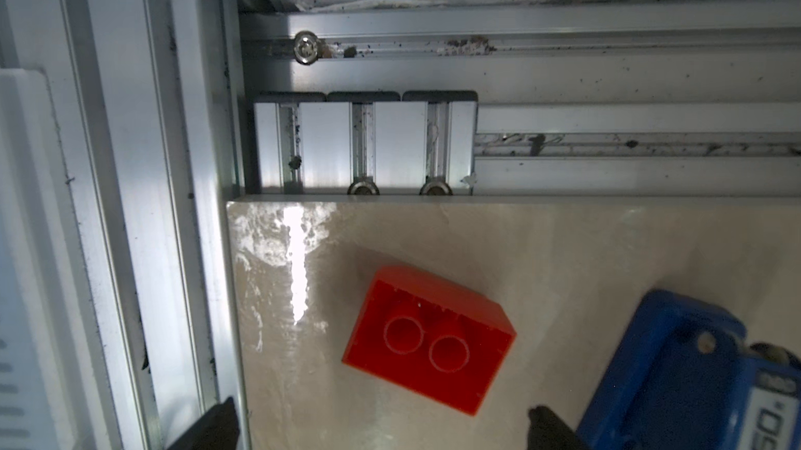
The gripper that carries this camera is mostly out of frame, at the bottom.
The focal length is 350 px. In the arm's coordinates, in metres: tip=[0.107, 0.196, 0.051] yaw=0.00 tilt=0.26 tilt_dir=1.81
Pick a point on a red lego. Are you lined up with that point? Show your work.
Red lego: pixel (432, 336)
Going straight down, the gripper lands at: (380, 381)
Offset right in the image ≈ 0.016 m
Offset up in the image ≈ 0.014 m
Image right, in the arm's axes = (cos(yaw), sin(yaw)) = (cos(0.00), sin(0.00)) = (1.000, 0.000)
Image up, in the arm's axes = (-sin(yaw), cos(yaw)) = (0.000, 1.000)
Move = offset right × image right + offset up × image up = 0.016 × (1.000, 0.000) + 0.014 × (0.000, 1.000) = (0.016, 0.014) m
Target = tip + move = (0.107, 0.196) + (0.016, 0.014) = (0.123, 0.210) m
Distance to move = √(0.016² + 0.014²) = 0.021 m
Lined up (within 0.02 m)? 0.021 ≥ 0.02, so no
